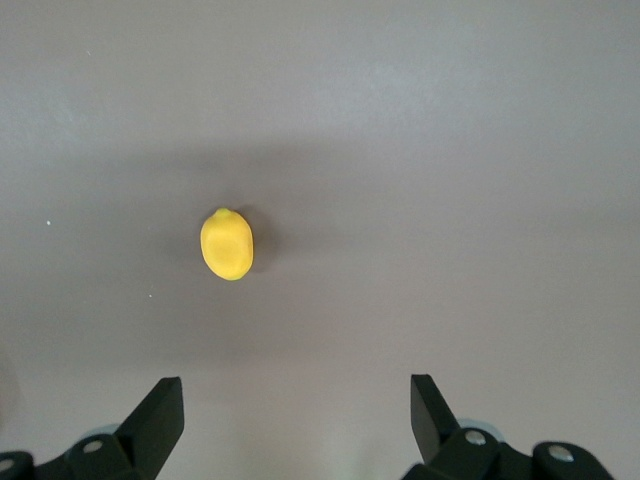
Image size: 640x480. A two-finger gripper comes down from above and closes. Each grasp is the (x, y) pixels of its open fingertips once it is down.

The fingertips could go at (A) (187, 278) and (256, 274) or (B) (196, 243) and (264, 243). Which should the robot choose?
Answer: B

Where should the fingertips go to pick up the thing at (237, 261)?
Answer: [[198, 244], [262, 243]]

